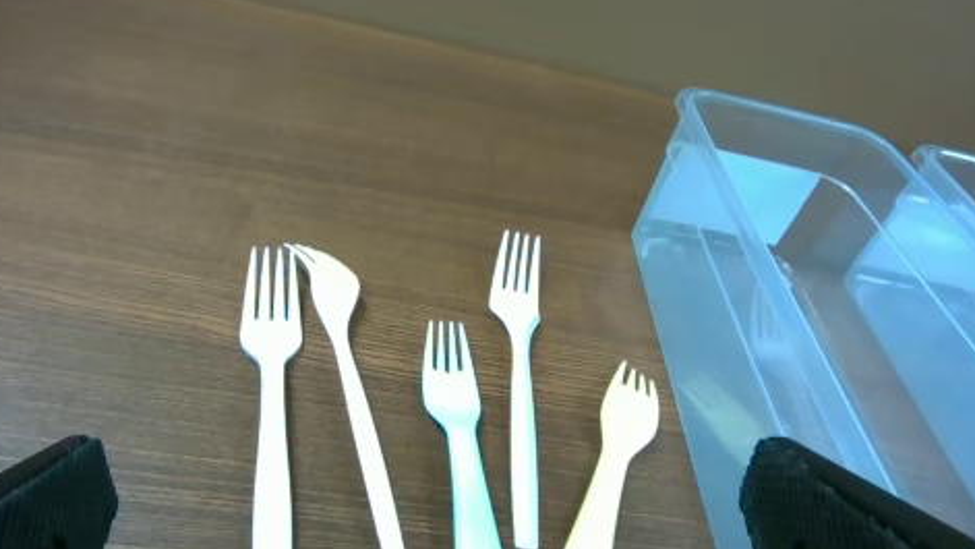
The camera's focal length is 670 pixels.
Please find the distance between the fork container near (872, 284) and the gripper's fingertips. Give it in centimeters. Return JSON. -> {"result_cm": 43.8}
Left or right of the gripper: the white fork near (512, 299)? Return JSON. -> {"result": "right"}
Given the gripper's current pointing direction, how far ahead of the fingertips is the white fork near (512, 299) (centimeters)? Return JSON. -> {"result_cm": 23.1}
